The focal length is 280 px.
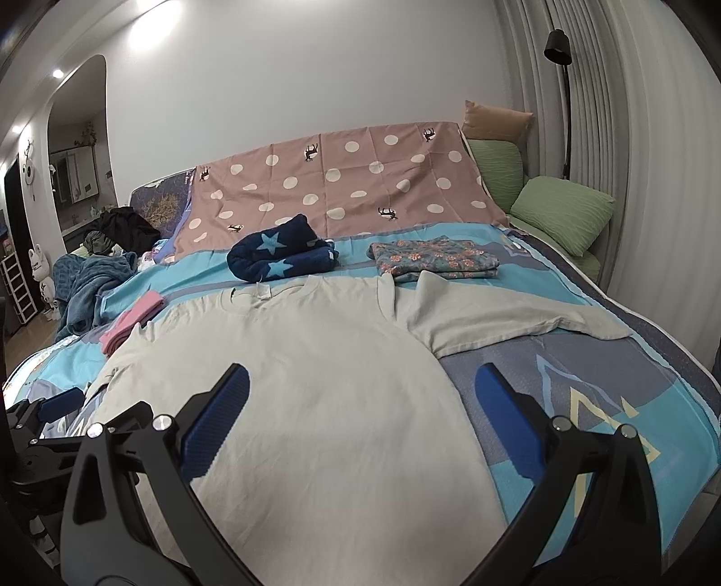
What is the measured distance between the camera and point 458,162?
119.6 centimetres

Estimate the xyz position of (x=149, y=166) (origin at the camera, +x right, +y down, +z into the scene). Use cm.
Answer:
(-134.3, -75.4, 124.4)

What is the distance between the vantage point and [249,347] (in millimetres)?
329

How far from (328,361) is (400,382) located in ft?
0.280

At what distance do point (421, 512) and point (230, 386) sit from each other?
15.7cm

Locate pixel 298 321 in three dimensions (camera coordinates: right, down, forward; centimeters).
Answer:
(-8.8, 5.0, 37.3)

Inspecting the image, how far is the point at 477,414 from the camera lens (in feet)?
0.703

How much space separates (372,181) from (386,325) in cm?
97.4

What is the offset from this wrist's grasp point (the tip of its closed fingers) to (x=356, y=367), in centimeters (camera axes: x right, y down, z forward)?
(-0.7, 5.1, 15.6)

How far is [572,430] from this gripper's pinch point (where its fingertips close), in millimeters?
96

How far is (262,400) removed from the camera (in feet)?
0.822

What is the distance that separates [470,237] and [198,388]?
29.52 inches

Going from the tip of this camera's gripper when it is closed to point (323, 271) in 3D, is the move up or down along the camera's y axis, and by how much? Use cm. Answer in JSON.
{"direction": "up", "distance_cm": 6.3}

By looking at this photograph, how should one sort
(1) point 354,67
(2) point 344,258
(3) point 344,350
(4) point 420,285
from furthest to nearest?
1. (1) point 354,67
2. (2) point 344,258
3. (4) point 420,285
4. (3) point 344,350

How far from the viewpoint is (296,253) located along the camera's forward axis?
22.27 inches

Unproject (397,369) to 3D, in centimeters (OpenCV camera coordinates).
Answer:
(3.6, 8.6, 27.2)

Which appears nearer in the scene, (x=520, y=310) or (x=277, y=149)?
(x=520, y=310)

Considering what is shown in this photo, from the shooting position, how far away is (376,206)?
3.532ft

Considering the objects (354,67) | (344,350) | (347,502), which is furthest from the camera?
(354,67)

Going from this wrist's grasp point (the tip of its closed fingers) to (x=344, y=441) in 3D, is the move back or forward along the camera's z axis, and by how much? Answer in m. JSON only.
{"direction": "forward", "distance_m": 0.076}

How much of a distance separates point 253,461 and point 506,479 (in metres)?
0.205

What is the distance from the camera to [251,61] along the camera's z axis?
1.086 metres

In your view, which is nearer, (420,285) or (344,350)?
(344,350)

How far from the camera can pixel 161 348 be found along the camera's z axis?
0.330 metres

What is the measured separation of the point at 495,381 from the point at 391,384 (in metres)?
0.179

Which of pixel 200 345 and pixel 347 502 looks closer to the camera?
pixel 347 502

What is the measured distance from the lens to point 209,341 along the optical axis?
34.5cm
